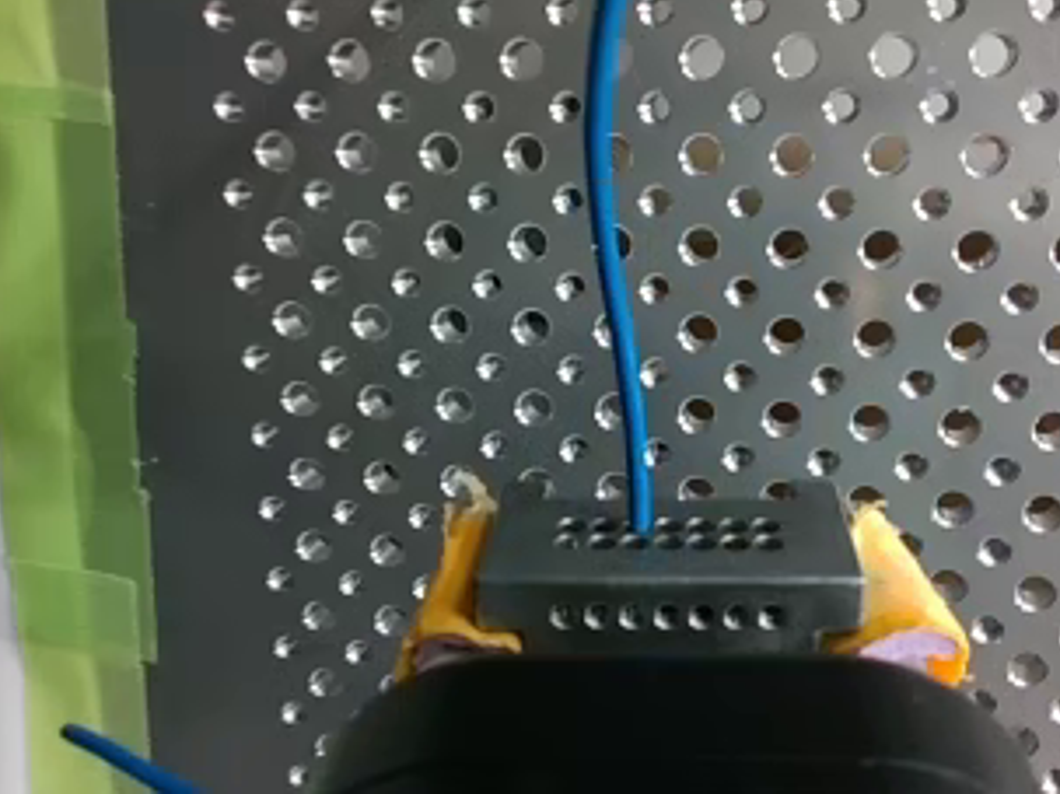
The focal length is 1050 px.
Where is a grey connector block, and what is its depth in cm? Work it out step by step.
Position in the image: (736, 582)
Endpoints: (481, 568), (858, 568)
Apparent size = 858 - 481 = 377 px
Physical size ≈ 4.1 cm
Distance = focal length · physical size / apparent size = 1050 · 4.1 / 377 = 11.4 cm
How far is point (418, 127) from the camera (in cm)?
24.1
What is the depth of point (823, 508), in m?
0.12
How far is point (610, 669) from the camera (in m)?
0.08
